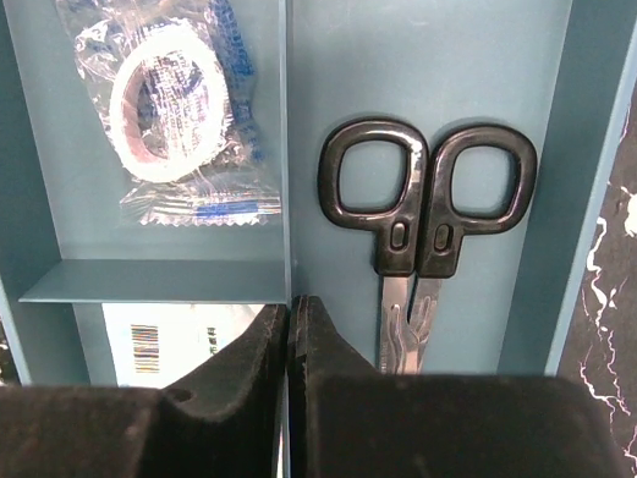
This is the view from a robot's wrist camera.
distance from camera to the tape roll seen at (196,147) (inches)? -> Roughly 5.1 inches
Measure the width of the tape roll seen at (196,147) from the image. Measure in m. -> Roughly 0.031 metres
